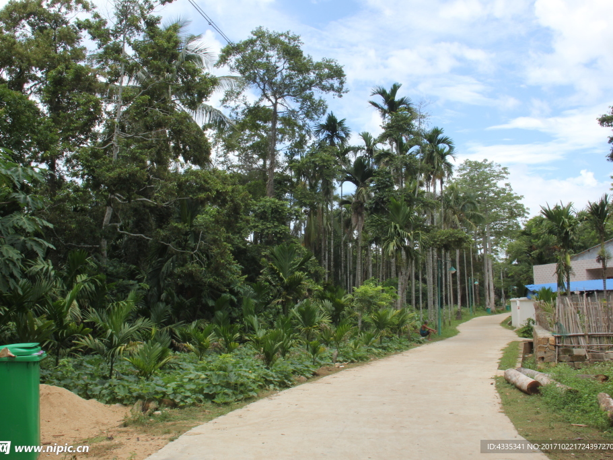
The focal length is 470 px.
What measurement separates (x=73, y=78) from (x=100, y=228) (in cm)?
522

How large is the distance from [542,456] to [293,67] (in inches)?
1004

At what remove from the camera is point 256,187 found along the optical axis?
28496 mm

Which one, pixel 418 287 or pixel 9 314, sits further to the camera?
pixel 418 287

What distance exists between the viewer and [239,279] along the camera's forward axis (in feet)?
60.5

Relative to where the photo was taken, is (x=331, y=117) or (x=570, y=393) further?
(x=331, y=117)

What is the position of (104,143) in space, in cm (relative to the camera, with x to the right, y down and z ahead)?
(-744, -320, 1725)

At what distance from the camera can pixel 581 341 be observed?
10.7 meters

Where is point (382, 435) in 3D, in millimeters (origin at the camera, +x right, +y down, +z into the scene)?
(868, 2350, 5464)

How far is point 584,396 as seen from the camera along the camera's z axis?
21.6 ft

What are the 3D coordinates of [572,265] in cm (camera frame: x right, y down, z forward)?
(1800, 237, 3269)

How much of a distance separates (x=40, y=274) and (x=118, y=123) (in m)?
8.54

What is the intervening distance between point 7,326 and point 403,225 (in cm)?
1648

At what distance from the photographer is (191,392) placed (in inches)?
284

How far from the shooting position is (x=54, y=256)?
1553 centimetres

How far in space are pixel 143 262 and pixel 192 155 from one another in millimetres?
4704

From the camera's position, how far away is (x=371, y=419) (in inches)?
247

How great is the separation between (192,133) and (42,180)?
9.44 metres

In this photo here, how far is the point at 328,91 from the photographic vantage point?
2845 centimetres

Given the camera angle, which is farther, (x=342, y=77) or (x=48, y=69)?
(x=342, y=77)

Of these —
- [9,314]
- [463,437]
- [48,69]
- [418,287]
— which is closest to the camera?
[463,437]

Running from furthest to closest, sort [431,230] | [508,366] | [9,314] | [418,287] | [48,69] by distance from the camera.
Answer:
[418,287] > [431,230] > [48,69] > [508,366] > [9,314]

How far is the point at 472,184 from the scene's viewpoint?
1897 inches
